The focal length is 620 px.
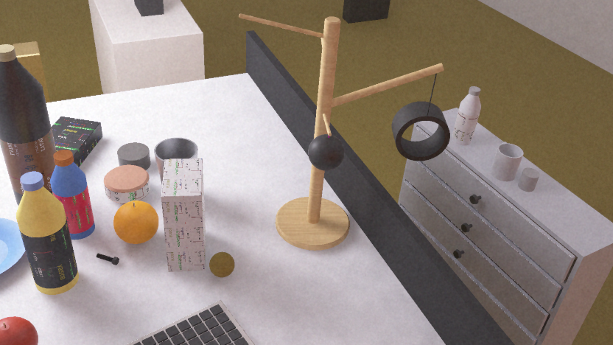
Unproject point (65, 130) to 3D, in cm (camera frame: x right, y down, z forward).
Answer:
(-50.3, -8.7, 130.2)

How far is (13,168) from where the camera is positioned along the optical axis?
109.8 centimetres

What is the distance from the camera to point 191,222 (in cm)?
99.9

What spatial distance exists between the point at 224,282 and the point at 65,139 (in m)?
0.492

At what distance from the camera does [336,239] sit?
3.713 ft

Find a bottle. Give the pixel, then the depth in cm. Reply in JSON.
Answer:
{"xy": [20, 120], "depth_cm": 103.8}

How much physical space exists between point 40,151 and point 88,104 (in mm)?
389

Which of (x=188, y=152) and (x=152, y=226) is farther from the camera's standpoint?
(x=188, y=152)

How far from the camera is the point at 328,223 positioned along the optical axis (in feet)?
3.822

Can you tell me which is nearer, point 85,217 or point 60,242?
point 60,242

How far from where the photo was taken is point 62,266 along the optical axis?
3.223 feet

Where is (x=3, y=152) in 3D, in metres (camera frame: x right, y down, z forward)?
(-0.529, -0.035, 1.088)

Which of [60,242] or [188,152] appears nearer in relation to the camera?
[60,242]

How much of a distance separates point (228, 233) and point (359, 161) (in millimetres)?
279

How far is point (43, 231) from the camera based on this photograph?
92.5 cm

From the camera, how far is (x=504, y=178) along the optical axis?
166.1 centimetres

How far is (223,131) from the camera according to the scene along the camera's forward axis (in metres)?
1.407

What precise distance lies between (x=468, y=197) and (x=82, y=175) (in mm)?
1084

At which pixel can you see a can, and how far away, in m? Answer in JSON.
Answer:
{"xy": [127, 183], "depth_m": 1.184}
